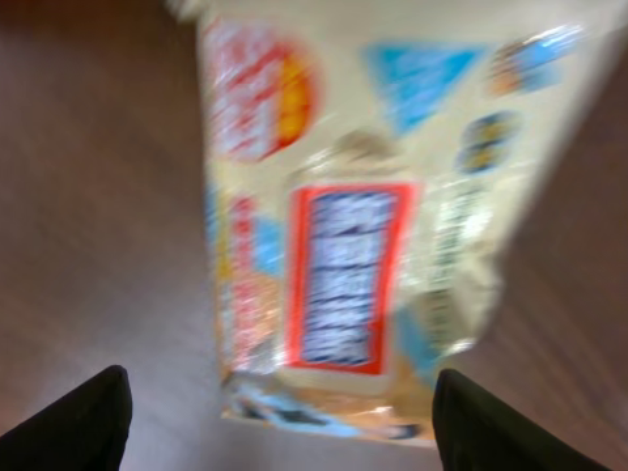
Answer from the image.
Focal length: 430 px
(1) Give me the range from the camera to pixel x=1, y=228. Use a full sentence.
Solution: The z-distance from the camera to pixel x=1, y=228 is 17.7 centimeters.
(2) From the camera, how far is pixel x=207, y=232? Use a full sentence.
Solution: In camera coordinates, pixel x=207, y=232 has a depth of 18.6 centimeters.
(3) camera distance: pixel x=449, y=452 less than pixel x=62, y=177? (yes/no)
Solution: yes
